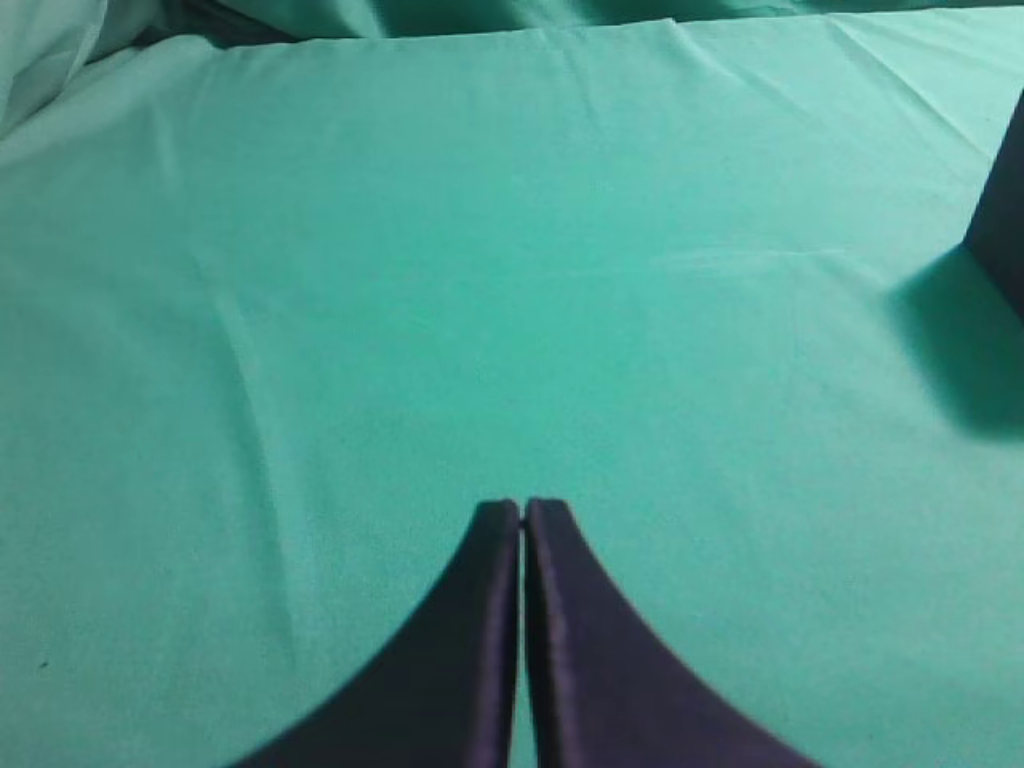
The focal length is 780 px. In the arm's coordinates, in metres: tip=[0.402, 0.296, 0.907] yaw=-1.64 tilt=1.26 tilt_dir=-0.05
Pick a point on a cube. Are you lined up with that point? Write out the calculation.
Cube: at (1007, 216)
Spot straight below the gripper: below the image
Offset right in the image ~ 0.208 m
Offset up in the image ~ 0.238 m
Image right, in the arm's axes = (cos(yaw), sin(yaw)) = (cos(-1.64), sin(-1.64)) = (-0.069, -0.998)
Image up, in the arm's axes = (-sin(yaw), cos(yaw)) = (0.998, -0.069)
Move = offset right * image right + offset up * image up = 0.208 * (-0.069, -0.998) + 0.238 * (0.998, -0.069) = (0.223, -0.224) m
Goal = tip + move = (0.402, 0.296) + (0.223, -0.224) = (0.625, 0.072) m
Length of the move = sqrt(0.223**2 + (-0.224)**2) = 0.316 m
Lined up (within 0.02 m)? 0.316 >= 0.02, so no
